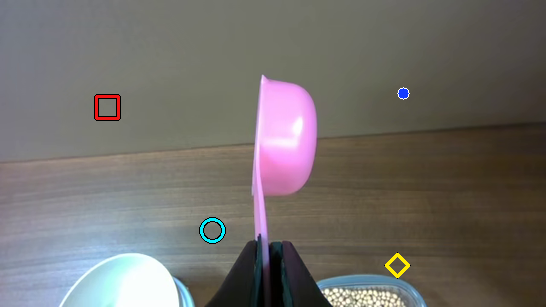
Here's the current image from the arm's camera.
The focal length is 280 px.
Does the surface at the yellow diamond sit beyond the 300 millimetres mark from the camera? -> yes
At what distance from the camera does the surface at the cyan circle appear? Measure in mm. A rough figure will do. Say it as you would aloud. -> five hundred seven millimetres
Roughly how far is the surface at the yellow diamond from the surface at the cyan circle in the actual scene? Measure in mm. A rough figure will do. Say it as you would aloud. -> three hundred twenty-two millimetres
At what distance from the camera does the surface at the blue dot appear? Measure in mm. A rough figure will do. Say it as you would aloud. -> four hundred eighty-eight millimetres
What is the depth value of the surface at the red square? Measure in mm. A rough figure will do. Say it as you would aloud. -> five hundred three millimetres
